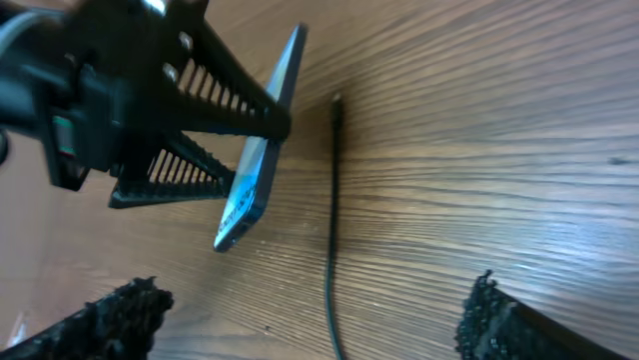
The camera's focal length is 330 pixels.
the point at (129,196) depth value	19 cm
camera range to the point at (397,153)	25 cm
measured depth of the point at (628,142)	17 cm
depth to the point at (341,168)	28 cm
